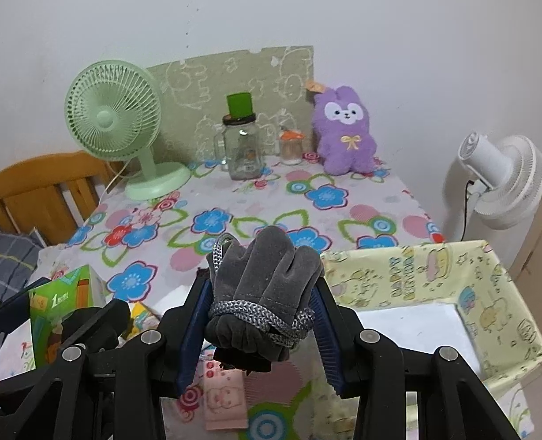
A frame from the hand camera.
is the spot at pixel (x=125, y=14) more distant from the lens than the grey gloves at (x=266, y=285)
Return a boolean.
true
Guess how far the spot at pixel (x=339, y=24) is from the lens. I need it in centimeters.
51.6 cm
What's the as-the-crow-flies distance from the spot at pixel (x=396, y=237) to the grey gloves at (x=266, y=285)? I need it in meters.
0.356 m
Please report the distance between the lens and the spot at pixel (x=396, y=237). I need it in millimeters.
398 mm
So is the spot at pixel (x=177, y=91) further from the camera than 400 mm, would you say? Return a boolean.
true
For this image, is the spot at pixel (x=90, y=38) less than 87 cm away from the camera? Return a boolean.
true
